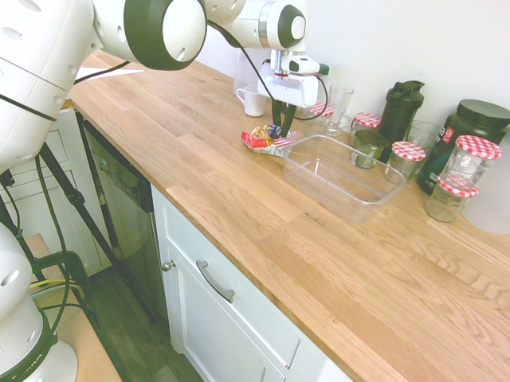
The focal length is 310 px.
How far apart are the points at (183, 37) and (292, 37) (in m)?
0.39
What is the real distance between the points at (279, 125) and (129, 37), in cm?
59.2
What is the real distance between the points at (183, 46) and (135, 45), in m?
0.05
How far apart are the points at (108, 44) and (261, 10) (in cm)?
40.0
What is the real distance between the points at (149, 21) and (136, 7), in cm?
1.8
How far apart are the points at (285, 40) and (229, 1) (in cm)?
23.2
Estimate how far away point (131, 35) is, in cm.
32.0
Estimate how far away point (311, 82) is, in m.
0.73
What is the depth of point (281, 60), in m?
0.75
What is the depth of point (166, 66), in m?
0.35
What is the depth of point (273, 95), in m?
0.83
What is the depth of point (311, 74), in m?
0.75
